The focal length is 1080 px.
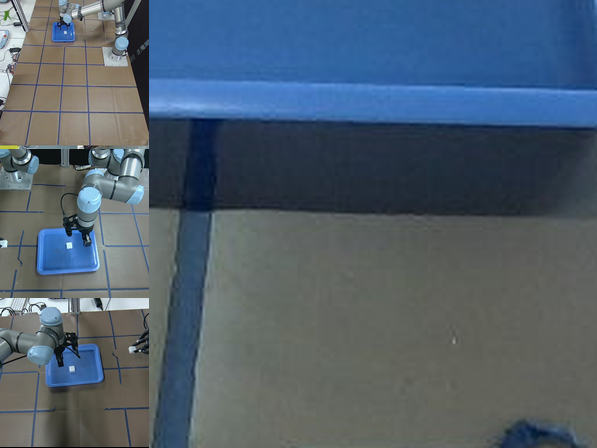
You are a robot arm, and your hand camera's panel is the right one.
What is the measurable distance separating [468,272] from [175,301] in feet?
0.302

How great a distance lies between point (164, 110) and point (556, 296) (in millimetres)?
135

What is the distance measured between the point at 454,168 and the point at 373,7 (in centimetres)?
7.6

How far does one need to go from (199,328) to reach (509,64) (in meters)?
0.152

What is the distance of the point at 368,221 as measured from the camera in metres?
0.350

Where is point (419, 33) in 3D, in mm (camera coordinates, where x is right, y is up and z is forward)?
(17, 70, 396)

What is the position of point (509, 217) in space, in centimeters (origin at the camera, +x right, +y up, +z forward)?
(4.5, 0.2, 35.7)

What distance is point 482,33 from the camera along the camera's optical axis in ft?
1.309

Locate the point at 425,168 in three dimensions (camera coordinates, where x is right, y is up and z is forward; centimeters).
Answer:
(1.8, 1.9, 36.3)

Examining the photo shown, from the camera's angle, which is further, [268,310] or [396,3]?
[396,3]

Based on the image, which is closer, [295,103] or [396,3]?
[295,103]

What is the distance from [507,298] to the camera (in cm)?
34.1

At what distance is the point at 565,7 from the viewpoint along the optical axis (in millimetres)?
410

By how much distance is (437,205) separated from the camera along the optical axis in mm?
356

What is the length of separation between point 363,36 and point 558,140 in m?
0.080

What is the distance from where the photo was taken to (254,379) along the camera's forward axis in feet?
1.042

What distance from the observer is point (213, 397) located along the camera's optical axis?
0.313m

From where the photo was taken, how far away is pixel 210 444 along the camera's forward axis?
0.306 m

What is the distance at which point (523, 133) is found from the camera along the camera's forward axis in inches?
14.80

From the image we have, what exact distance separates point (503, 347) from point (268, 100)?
104 millimetres

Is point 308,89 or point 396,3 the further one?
point 396,3
